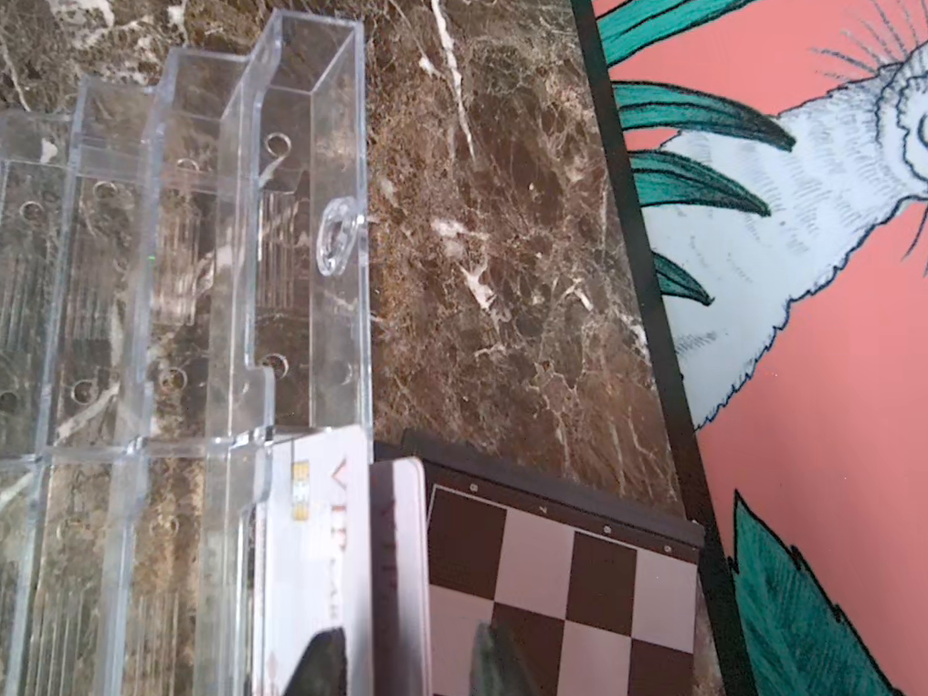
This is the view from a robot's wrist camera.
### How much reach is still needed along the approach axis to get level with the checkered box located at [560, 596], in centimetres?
8.2

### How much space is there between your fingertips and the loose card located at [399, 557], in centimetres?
2.6

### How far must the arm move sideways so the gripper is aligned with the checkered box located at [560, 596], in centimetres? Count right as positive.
5.4

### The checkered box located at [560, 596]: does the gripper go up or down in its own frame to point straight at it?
down

